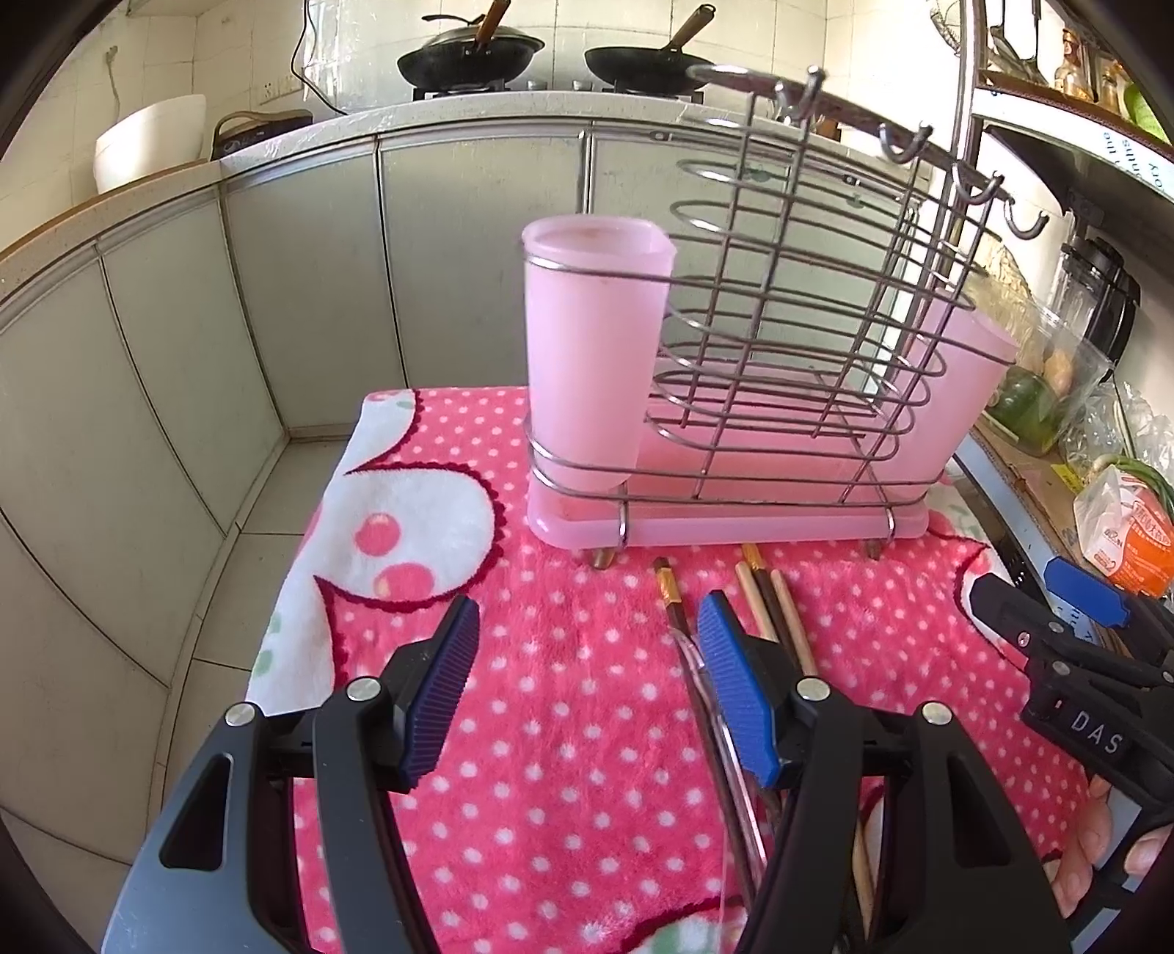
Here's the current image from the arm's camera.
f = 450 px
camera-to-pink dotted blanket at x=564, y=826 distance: 147 mm
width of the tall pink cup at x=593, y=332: 54 mm
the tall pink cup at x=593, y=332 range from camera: 165 mm
